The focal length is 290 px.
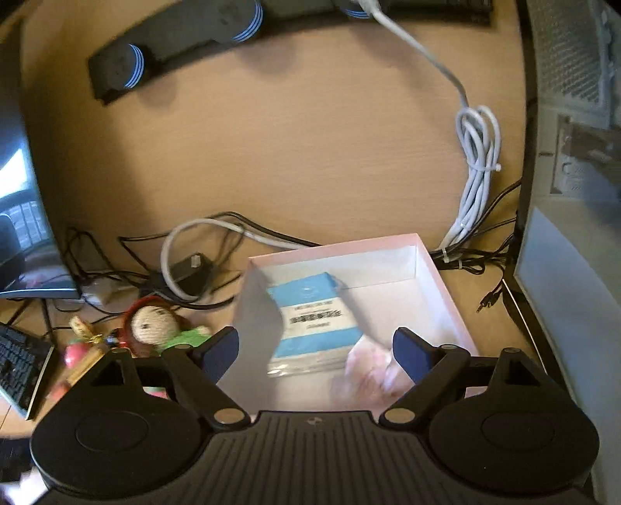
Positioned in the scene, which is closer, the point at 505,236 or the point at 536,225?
the point at 536,225

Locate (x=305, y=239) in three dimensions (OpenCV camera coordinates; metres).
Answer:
(-0.012, -0.031, 0.359)

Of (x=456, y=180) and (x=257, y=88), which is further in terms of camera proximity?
(x=456, y=180)

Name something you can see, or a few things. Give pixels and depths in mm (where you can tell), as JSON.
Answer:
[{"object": "pink lace cloth", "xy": [366, 368]}, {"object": "pink box", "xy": [432, 274], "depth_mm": 249}, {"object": "blue packet", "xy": [314, 310], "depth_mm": 263}]

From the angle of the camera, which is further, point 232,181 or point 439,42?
point 232,181

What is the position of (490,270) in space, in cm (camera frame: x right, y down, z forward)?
(22.0, 0.8, 31.6)

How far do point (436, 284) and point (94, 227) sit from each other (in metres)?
0.510

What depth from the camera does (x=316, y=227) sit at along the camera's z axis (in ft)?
1.144

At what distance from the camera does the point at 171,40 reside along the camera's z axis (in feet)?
0.695

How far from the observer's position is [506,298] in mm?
267

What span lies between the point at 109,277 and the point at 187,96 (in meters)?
0.344

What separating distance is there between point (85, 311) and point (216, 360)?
477 millimetres

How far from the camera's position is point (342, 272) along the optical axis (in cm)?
31.9

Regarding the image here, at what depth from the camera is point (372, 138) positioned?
27.9 centimetres

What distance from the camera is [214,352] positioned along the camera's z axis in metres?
0.098

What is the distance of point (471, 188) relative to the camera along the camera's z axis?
0.267 m

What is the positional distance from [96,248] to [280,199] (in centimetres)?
36.0

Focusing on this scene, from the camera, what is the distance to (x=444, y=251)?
30.8 cm
